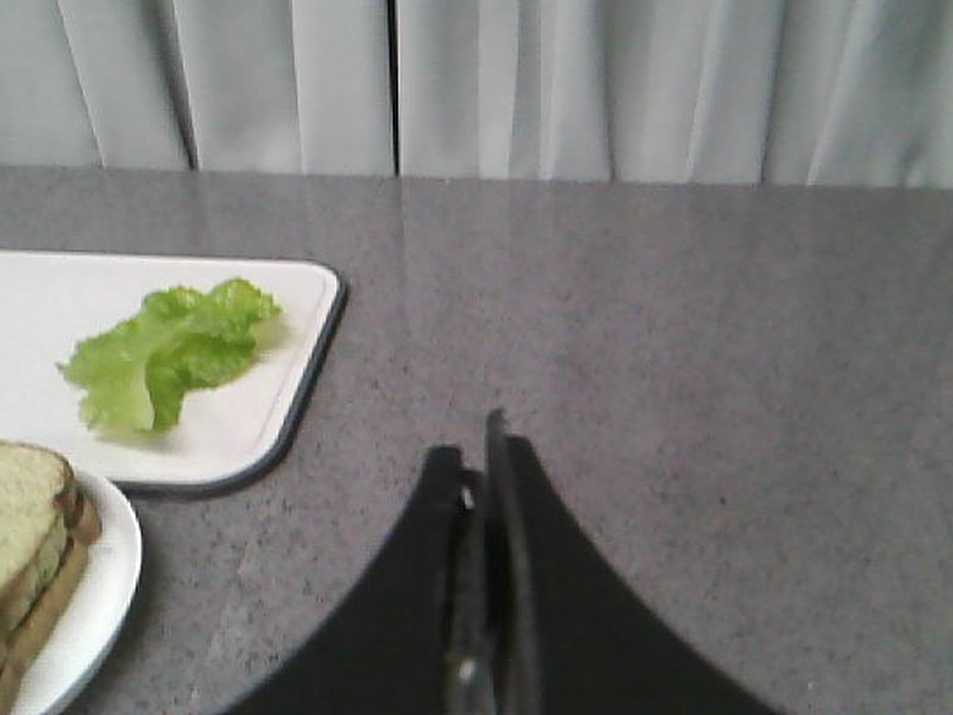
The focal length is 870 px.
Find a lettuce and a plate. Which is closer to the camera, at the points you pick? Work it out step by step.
Lettuce: at (191, 340), depth ~ 53.4 cm
Plate: at (85, 634), depth ~ 37.5 cm
Comparison: 37.5 < 53.4
Closer to the camera: plate
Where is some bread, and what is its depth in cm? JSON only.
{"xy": [2, 525], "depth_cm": 38.3}
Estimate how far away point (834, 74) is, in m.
0.746
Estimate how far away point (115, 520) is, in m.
0.423
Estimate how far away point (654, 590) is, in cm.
40.5
